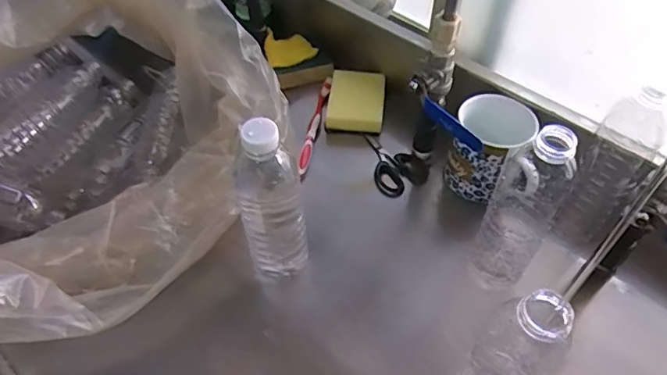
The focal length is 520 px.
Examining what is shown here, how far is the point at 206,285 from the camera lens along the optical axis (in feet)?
1.891

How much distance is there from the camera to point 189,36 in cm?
65.0

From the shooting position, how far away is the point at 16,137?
0.726m

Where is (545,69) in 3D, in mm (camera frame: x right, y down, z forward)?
(275, -153, 671)

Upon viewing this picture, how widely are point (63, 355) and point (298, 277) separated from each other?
0.258 metres

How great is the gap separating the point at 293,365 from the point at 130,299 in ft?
0.592

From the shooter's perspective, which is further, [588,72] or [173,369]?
[588,72]

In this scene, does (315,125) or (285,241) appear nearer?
(285,241)

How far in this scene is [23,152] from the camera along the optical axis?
0.723m

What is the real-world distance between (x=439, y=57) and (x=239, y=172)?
25.4 centimetres

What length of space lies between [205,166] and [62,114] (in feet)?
1.007

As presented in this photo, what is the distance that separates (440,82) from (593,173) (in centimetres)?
18.8

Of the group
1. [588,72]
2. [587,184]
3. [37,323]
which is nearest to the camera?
[37,323]

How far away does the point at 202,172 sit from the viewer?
2.031 ft

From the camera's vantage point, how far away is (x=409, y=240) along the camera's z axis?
0.743 m

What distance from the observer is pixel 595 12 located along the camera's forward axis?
60.9 cm

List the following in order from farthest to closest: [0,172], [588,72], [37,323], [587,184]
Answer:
[0,172], [588,72], [587,184], [37,323]

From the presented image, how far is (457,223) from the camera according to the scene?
0.665 m

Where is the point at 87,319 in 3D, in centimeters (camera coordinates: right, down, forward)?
(-24.5, 13.2, 51.5)

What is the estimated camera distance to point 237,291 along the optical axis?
0.575 meters

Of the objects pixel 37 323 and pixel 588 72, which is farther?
pixel 588 72

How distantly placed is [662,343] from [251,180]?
494 mm

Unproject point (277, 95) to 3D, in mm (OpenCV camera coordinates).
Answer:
(-68, -111, 629)
